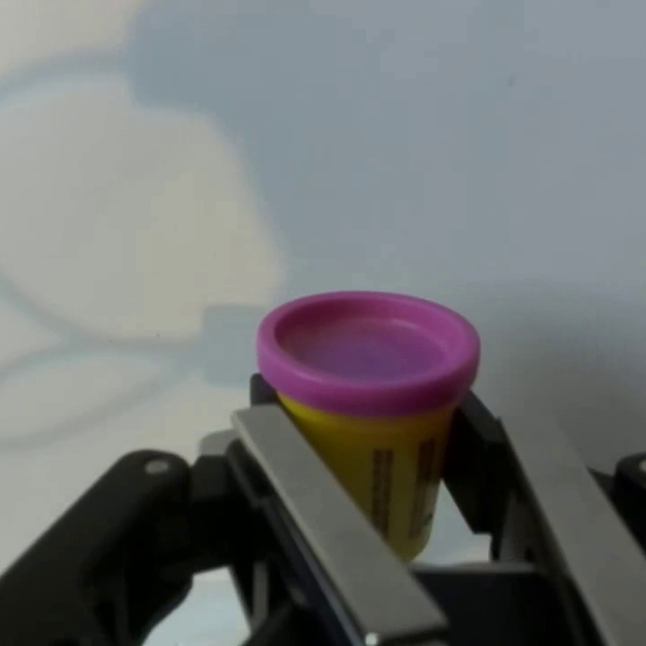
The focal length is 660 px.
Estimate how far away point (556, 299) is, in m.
0.194
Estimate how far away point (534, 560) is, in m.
0.104
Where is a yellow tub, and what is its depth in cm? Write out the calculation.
Position in the image: (385, 445)
Endpoints: (274, 389), (448, 439)
Apparent size = √((448 − 274)² + (439 − 389)²) = 181 px
Physical size ≈ 3.8 cm
Depth = focal length × physical size / apparent size = 660 × 3.8 / 181 = 13.9 cm
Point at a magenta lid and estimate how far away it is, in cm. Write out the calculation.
Position in the image: (370, 355)
Endpoints: (257, 354), (478, 354)
Apparent size = 478 − 257 = 221 px
Physical size ≈ 4.5 cm
Depth = focal length × physical size / apparent size = 660 × 4.5 / 221 = 13.4 cm
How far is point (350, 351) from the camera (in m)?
0.146
